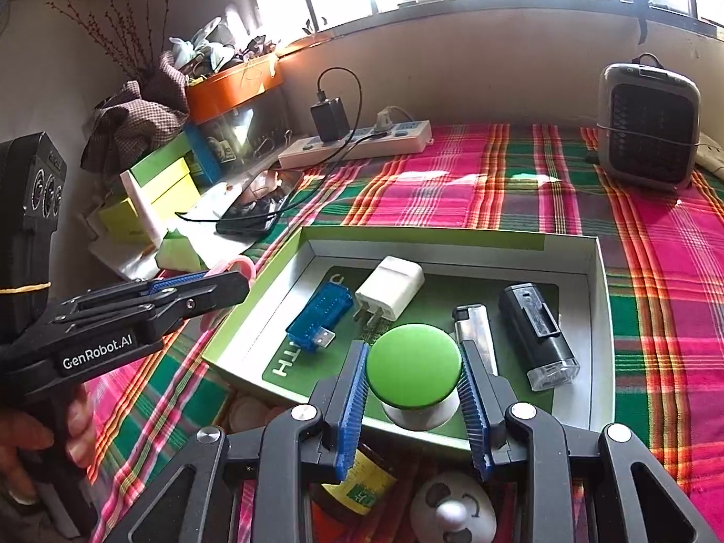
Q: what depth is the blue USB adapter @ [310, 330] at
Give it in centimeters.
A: 21.3 centimeters
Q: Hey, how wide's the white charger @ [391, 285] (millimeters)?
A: 47 millimeters
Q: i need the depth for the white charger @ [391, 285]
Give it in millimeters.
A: 221 millimeters
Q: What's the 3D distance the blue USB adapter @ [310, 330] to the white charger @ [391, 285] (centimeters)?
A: 6.5 centimeters
